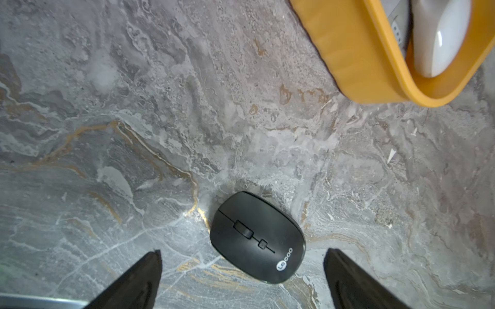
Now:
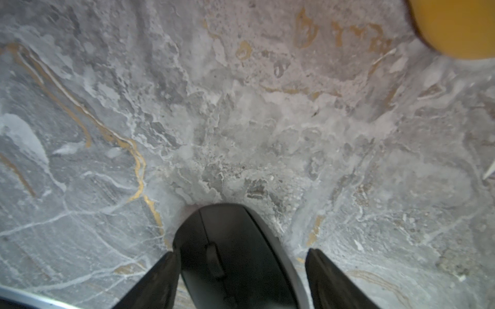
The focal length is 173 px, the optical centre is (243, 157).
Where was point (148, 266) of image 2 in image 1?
[201, 260]
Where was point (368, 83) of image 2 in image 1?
[321, 119]
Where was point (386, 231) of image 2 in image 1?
[344, 204]
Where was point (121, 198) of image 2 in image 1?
[182, 212]
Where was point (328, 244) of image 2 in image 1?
[313, 219]
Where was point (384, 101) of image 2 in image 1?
[330, 128]
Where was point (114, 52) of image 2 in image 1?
[178, 119]
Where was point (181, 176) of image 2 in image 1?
[221, 190]
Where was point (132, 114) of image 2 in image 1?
[190, 155]
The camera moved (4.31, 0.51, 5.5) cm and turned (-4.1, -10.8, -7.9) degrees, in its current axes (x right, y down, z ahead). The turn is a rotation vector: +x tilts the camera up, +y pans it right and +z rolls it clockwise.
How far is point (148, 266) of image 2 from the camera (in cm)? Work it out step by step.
In image 1: (201, 260)
Lens distortion: small, but non-square pixels can throw off triangulation
Depth: about 11.2 cm
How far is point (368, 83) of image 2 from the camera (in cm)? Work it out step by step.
In image 1: (321, 119)
Lens distortion: small
Without the rotation = (321, 119) rotated by (4.1, 10.8, 7.9) degrees = (373, 116)
Disparity in y = 116 - 83 = 33 px
Pixels from centre = 116 - 157 = -41 px
Depth = (focal length * move down - pixels from centre * move ahead) / disparity = (173 * 0.51 - (-41) * 5.5) / 33 = (88.23 - (-225.5)) / 33 = 313.73 / 33 = 9.5 cm
